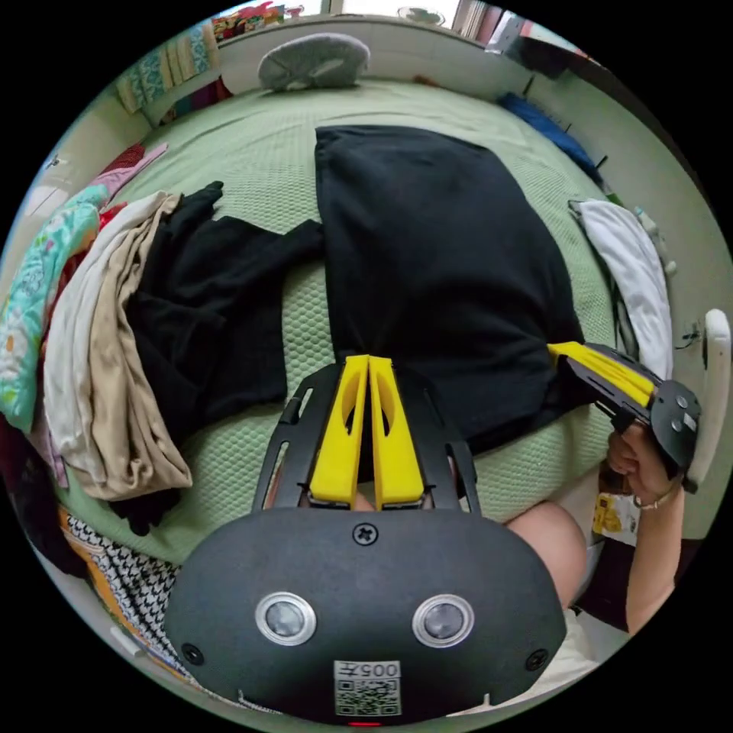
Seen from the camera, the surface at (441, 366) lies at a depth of eighteen centimetres.
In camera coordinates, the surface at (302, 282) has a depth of eighteen centimetres.
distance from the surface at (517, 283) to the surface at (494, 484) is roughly twenty centimetres
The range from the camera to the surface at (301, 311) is eighteen centimetres.
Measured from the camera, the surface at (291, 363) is seventeen centimetres away.
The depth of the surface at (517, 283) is eighteen centimetres.
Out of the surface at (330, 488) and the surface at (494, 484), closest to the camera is the surface at (330, 488).
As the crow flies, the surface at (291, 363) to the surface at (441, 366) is thirteen centimetres.
